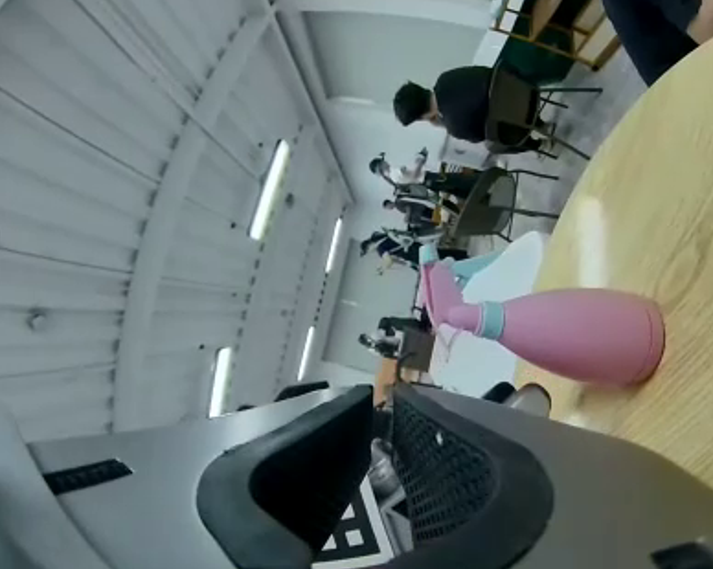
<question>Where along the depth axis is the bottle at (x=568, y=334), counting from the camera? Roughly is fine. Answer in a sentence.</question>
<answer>The bottle at (x=568, y=334) is at a depth of 17 cm.</answer>
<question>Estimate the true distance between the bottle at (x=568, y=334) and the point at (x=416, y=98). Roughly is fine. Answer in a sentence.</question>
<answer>distance from the bottle at (x=568, y=334) to the point at (x=416, y=98) is roughly 147 cm</answer>
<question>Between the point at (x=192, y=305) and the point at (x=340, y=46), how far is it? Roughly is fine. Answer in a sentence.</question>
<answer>The estimated distance from the point at (x=192, y=305) to the point at (x=340, y=46) is 315 cm.</answer>
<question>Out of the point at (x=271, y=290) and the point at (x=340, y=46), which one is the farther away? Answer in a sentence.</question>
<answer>Comparing the point at (x=340, y=46) and the point at (x=271, y=290), the more distant object is the point at (x=271, y=290).</answer>
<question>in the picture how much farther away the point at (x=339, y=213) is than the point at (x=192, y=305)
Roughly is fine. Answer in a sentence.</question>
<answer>The distance from the camera to the point at (x=339, y=213) exceeds that to the point at (x=192, y=305) by 142 cm.</answer>
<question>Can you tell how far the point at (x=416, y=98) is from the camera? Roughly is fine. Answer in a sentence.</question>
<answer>The camera is separated from the point at (x=416, y=98) by 122 cm.</answer>
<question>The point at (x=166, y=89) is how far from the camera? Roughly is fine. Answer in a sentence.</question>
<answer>The point at (x=166, y=89) appears at a camera distance of 132 cm.</answer>
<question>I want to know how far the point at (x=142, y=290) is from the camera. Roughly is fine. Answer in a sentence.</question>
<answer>Measured from the camera, the point at (x=142, y=290) is 173 cm away.</answer>
